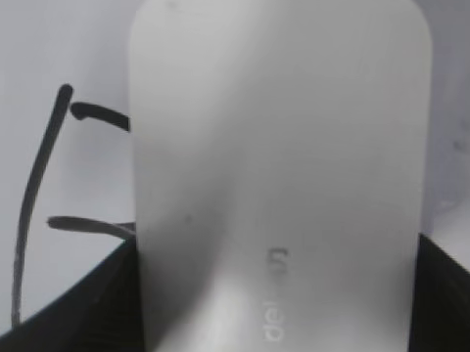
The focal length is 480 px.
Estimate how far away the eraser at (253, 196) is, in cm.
9.7
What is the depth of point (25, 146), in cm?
14.1
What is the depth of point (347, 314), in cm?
10.3
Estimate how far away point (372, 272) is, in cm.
10.1
